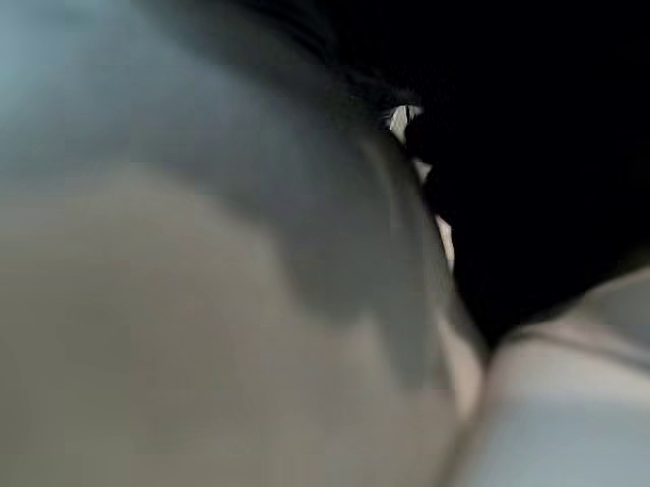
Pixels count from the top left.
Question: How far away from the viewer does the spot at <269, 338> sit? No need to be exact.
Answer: The spot at <269, 338> sits about 99 mm away.

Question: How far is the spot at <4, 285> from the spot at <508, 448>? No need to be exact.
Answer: About 145 mm apart.

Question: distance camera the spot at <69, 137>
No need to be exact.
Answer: 83 mm, roughly.

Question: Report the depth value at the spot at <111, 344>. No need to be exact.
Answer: Somewhere near 80 mm.

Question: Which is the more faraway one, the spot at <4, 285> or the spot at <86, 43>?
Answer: Probably the spot at <86, 43>.

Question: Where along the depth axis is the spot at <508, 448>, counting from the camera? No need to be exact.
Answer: That's 104 mm.

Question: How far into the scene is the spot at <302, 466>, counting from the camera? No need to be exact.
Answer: Its depth is about 96 mm.

